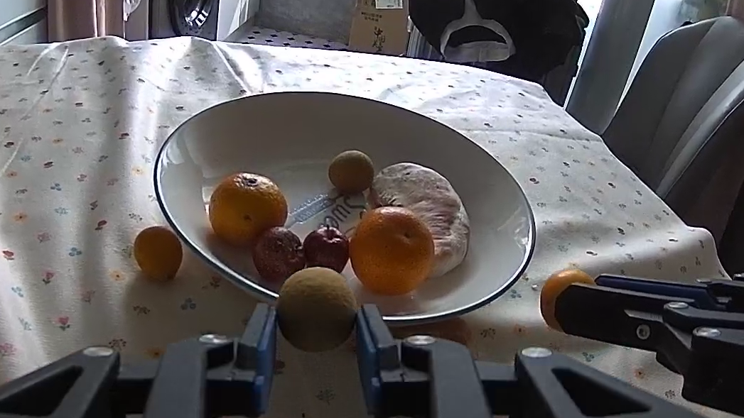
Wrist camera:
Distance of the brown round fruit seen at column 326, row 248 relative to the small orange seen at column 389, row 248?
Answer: 3.2 cm.
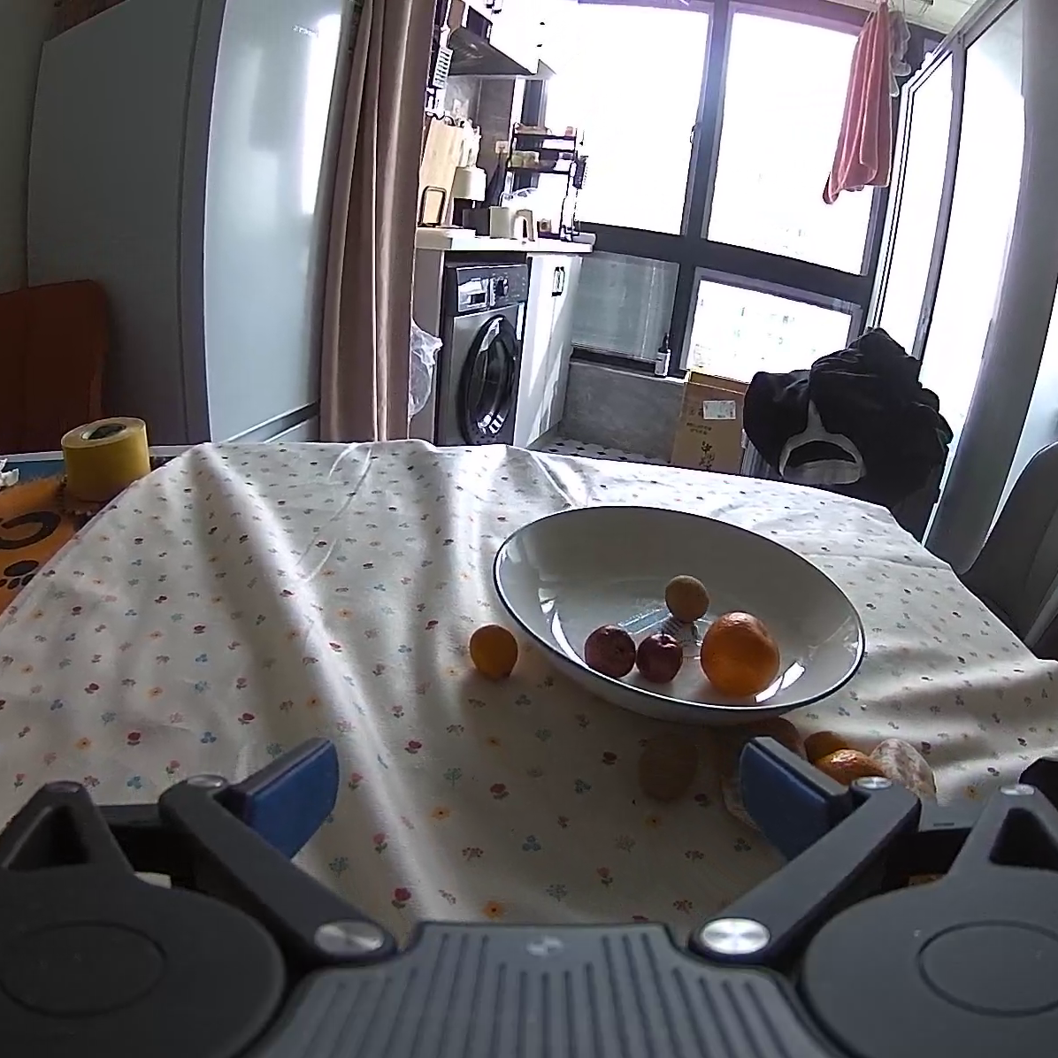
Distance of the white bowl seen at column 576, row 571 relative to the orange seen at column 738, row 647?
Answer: 12.5 cm.
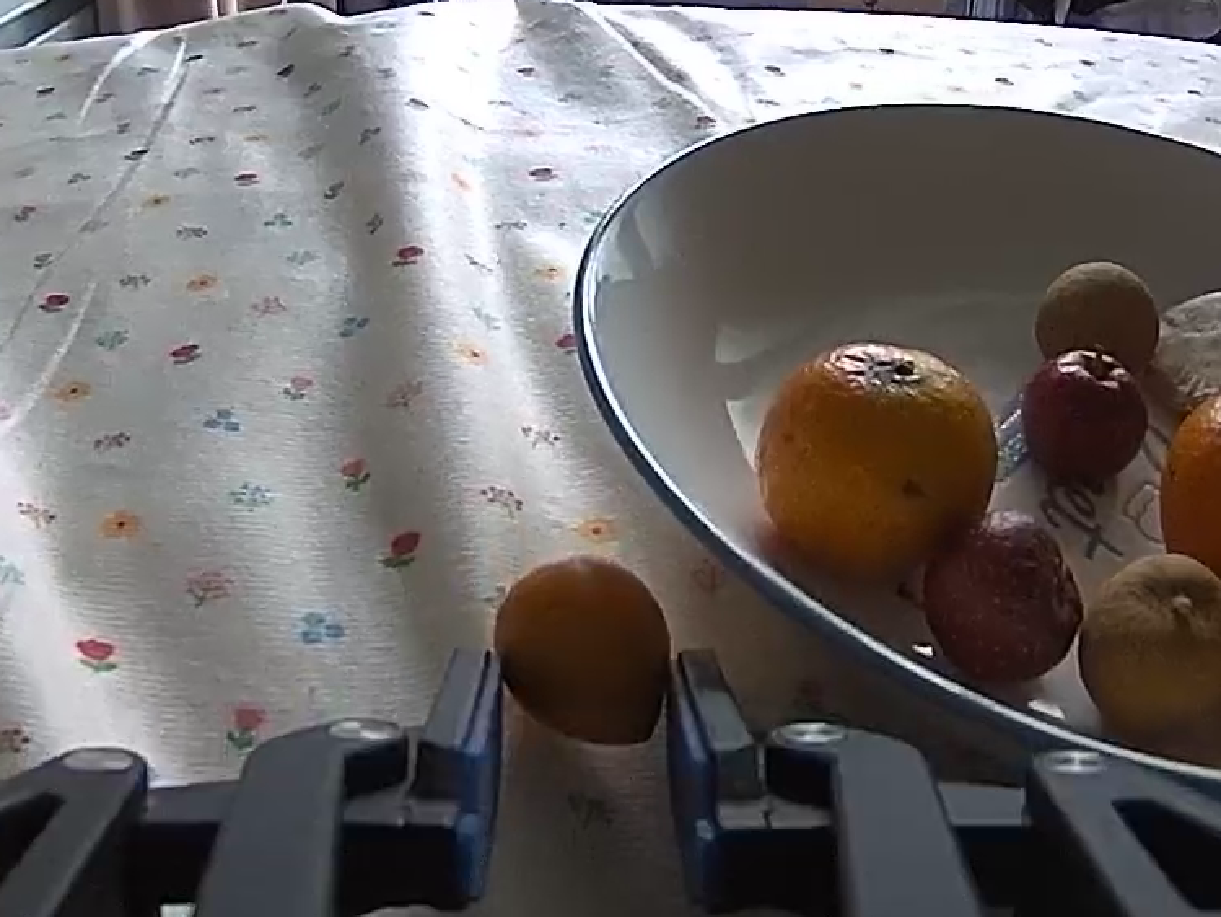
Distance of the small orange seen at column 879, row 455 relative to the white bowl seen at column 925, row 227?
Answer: 10.8 cm.
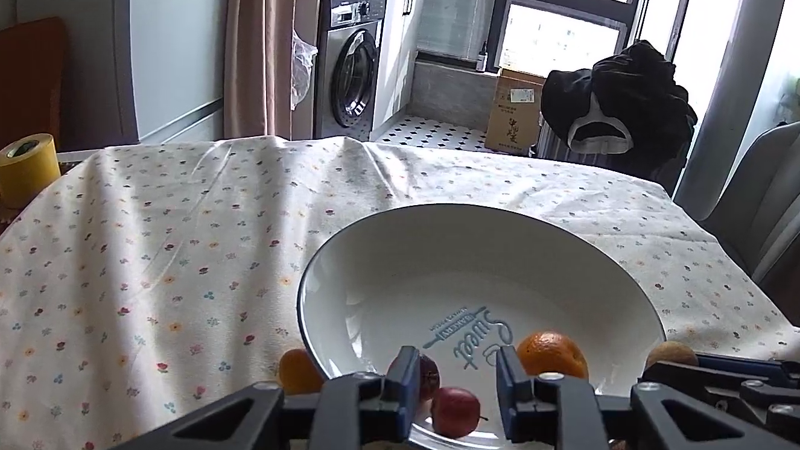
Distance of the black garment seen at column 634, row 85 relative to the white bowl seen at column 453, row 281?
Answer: 104.8 cm.
